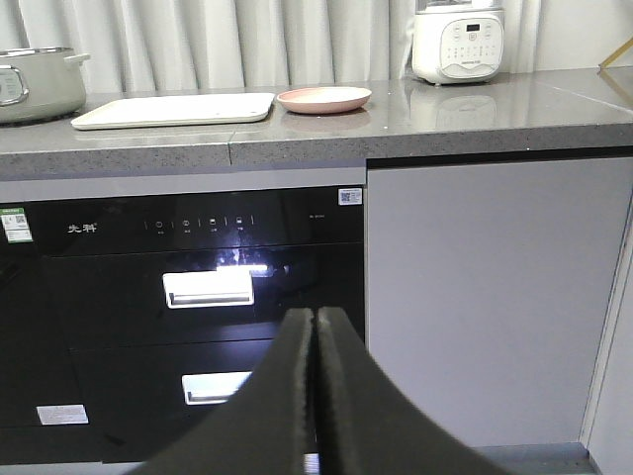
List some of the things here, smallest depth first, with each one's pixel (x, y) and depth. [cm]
black dishwasher: [146, 314]; 96.3 cm
metal cooking pot: [46, 82]; 100.9 cm
pink plate: [332, 99]; 108.7 cm
white rice cooker: [455, 41]; 115.3 cm

